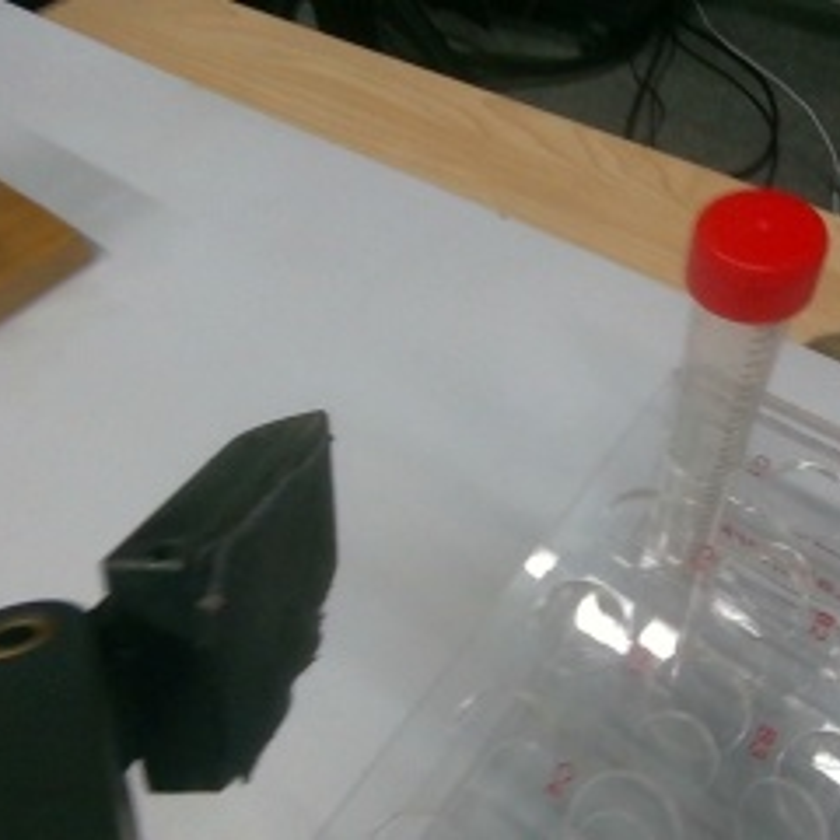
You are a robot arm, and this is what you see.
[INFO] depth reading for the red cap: 11.3 centimetres
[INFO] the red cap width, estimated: 1.9 centimetres
